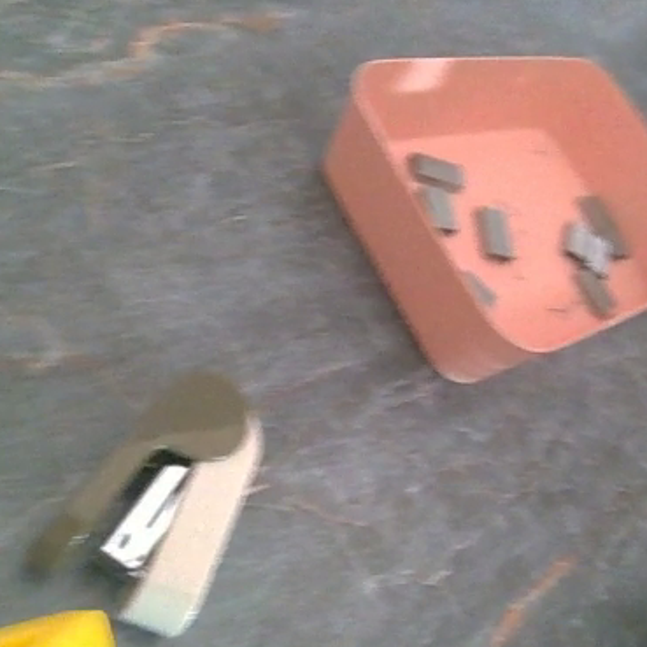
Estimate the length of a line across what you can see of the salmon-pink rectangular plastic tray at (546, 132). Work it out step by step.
Actual size ≈ 14.4 cm
Edge pixels: (436, 58), (592, 332)
Size in pixels = √((592 - 436)² + (332 - 58)²) = 315 px
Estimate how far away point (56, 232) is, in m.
0.22
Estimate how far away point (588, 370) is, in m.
0.32
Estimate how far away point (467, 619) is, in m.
0.23
